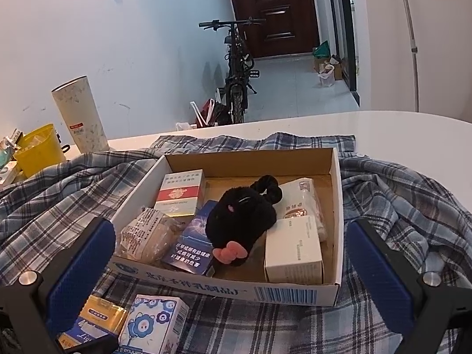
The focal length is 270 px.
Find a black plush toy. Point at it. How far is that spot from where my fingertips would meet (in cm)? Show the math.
Where the fingertips would meet: at (230, 216), depth ≈ 12.9 cm
Black plush toy: at (242, 216), depth ≈ 21.9 cm
Ahead = object depth − fingertip depth = 21.9 − 12.9 = 9.0 cm
Right of the fingertips ≈ 1.1 cm
Down from the fingertips ≈ 2.5 cm
Straight-line distance = √(ahead² + right² + down²) = √(9.0² + 1.1² + 2.5²) = 9.4 cm
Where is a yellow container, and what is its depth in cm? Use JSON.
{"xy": [41, 150], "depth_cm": 45.6}
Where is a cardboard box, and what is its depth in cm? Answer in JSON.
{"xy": [292, 259], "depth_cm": 18.0}
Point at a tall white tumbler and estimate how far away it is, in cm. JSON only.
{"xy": [73, 98], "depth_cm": 46.3}
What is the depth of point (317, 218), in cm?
24.3
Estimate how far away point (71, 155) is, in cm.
57.4
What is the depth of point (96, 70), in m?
1.09
